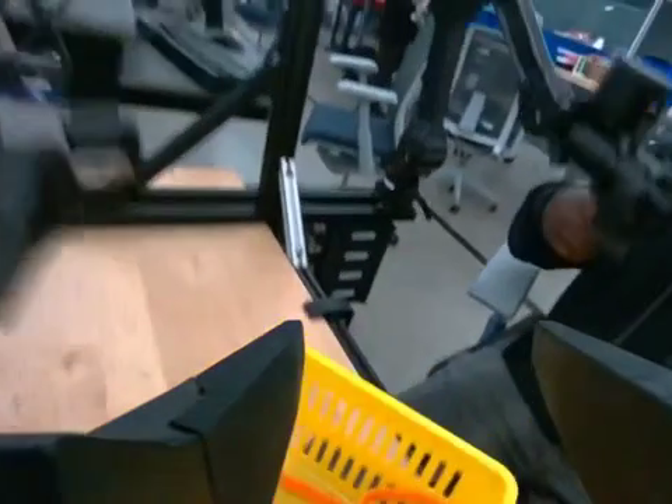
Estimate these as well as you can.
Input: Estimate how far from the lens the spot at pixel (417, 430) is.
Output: 18.9 centimeters.
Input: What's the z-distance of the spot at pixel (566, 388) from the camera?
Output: 8.7 centimeters.
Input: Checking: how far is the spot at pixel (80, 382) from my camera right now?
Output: 40.5 centimeters.
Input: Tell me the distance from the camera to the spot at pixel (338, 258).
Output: 79.3 centimeters.
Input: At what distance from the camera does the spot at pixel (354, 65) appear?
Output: 220.7 centimeters.
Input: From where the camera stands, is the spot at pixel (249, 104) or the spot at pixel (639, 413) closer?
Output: The spot at pixel (639, 413).
